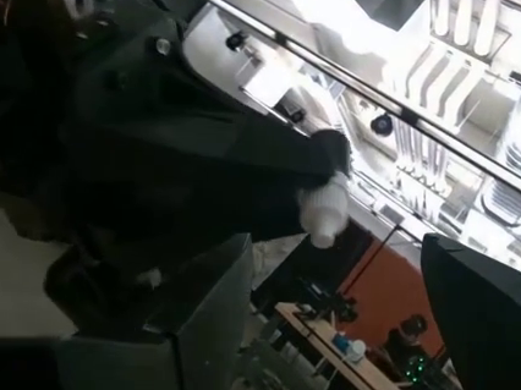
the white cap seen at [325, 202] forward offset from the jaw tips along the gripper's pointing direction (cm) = 1.9
